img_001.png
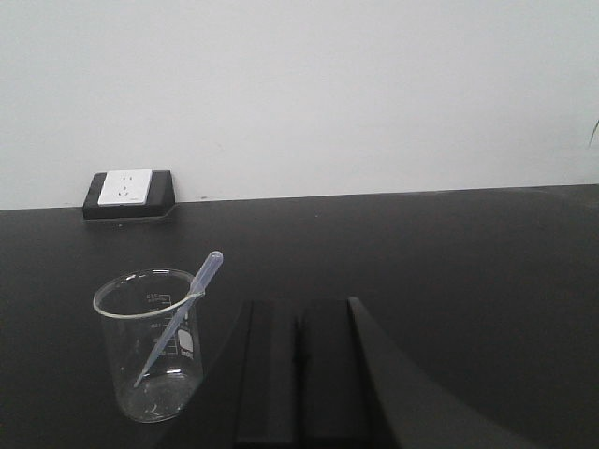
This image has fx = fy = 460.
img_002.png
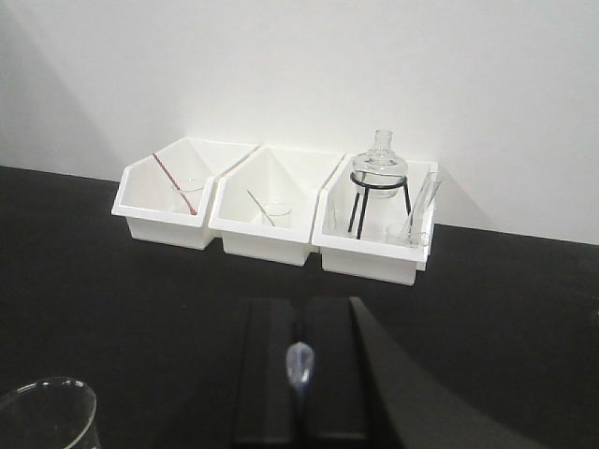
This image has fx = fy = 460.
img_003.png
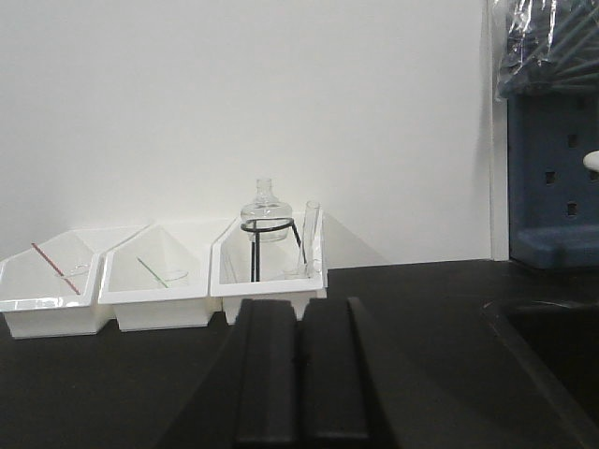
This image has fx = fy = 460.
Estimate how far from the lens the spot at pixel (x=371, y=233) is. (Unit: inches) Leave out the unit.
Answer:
32
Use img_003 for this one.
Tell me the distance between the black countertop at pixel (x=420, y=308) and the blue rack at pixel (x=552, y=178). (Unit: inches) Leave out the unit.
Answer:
13
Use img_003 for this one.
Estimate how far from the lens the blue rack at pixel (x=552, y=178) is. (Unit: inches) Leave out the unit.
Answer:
29
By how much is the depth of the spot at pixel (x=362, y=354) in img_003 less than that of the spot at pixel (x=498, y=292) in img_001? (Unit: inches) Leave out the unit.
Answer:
17
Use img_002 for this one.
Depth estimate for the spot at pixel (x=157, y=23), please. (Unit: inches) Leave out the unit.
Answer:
32
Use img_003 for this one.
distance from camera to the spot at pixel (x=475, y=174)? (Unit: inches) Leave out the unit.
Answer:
31
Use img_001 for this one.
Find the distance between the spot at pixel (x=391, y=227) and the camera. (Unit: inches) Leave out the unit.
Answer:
28
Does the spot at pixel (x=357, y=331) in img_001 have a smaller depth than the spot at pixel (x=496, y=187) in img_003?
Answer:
Yes
